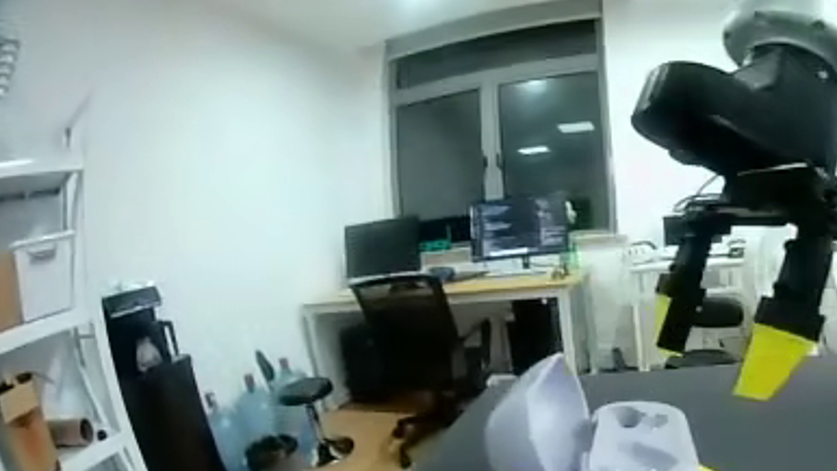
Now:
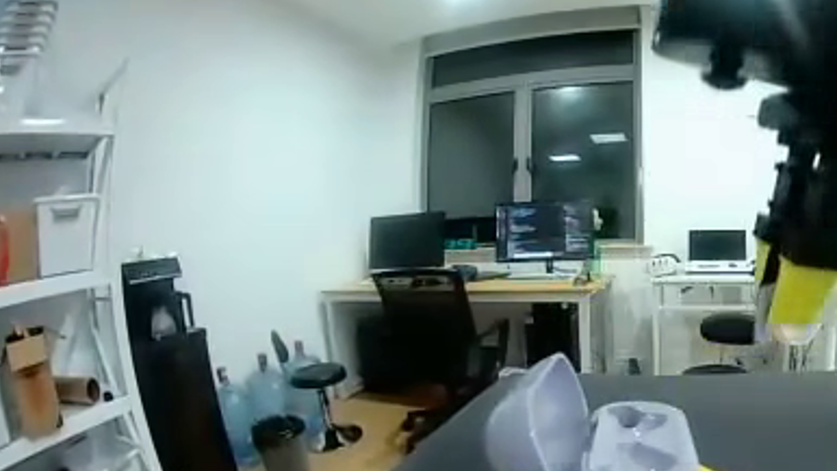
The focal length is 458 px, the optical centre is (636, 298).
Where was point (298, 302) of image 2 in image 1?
[278, 318]
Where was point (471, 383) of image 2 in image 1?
[458, 385]
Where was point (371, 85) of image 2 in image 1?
[336, 93]
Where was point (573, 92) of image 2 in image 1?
[538, 85]
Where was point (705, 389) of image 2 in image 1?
[697, 382]
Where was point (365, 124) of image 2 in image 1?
[332, 133]
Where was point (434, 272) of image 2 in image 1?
[413, 277]
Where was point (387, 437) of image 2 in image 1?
[379, 446]
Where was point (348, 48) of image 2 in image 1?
[310, 58]
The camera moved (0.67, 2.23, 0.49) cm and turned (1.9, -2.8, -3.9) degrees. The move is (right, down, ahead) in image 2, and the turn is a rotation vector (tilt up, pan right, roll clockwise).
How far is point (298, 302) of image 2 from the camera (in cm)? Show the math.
Match in image 1: (278, 318)
Lens distortion: too large to triangulate
Depth by eye ≈ 208.1 cm
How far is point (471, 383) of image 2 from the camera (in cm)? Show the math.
Match in image 1: (458, 385)
Lens distortion: too large to triangulate
Depth by eye ≈ 186.6 cm
